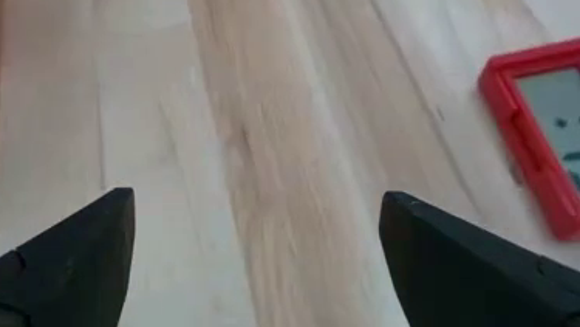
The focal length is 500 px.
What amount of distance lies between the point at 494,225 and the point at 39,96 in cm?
17.6

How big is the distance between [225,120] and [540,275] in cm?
13.2

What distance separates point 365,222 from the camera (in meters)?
0.173

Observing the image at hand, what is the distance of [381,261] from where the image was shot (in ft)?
0.548

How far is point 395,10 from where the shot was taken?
0.695 feet

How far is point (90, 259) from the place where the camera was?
0.075 m

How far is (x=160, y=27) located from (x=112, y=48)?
23 mm

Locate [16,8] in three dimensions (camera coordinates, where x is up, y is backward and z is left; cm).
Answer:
(7.3, -21.8, 13.0)

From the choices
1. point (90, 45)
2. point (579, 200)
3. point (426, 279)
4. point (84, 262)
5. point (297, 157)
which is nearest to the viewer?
point (84, 262)

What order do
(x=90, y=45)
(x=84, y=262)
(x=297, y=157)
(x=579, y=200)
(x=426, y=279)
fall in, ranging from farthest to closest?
1. (x=90, y=45)
2. (x=297, y=157)
3. (x=579, y=200)
4. (x=426, y=279)
5. (x=84, y=262)

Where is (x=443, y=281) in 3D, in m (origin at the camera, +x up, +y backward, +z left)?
(-0.019, -0.089, -0.025)

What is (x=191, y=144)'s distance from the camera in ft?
0.609

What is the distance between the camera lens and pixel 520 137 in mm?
177

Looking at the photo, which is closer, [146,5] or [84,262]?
[84,262]

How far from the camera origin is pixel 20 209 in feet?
0.573

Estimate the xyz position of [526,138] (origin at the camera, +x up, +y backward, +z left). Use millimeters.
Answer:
(9, -175, -76)

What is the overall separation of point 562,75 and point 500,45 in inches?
1.12

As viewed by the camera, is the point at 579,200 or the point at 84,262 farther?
the point at 579,200

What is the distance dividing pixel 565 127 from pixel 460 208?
1.63 inches

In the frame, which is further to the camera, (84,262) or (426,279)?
(426,279)

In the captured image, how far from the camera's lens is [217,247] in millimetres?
169

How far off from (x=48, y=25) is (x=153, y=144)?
0.280 feet

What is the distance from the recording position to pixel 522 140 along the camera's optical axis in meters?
0.177
